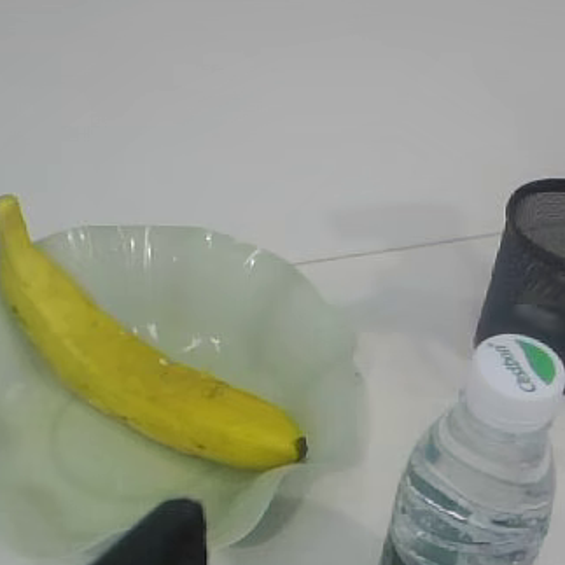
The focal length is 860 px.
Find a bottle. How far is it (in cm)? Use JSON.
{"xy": [473, 508], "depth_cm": 30.0}
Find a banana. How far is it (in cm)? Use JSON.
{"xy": [165, 399], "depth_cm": 42.9}
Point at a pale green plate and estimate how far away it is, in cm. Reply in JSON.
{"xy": [60, 474], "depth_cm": 42.8}
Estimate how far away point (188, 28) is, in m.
0.80
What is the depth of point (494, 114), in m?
0.77
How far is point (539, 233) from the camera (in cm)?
51.4
